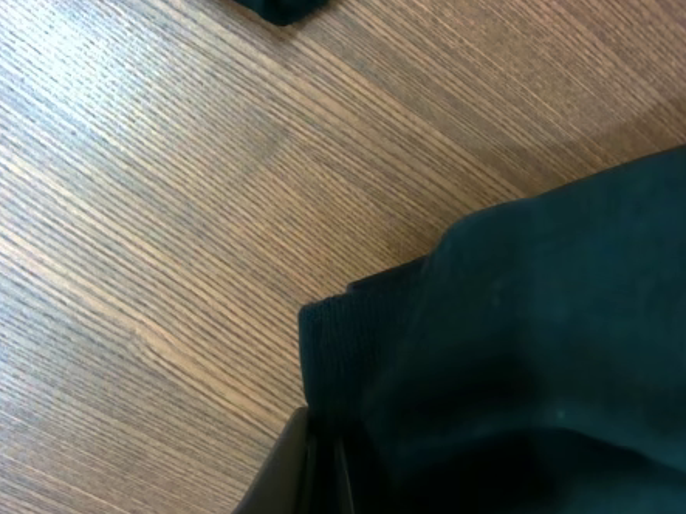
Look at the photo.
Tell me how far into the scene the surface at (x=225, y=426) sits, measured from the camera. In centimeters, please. Approx. 19.6 centimeters
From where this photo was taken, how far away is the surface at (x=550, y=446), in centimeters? Approx. 21.9 centimeters
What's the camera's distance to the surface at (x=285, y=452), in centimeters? Approx. 7.4 centimeters
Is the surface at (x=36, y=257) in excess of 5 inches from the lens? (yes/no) Yes
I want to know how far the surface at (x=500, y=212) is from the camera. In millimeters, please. Approx. 202 millimeters
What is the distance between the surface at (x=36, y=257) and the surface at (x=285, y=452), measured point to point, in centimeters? Approx. 14.5 centimeters
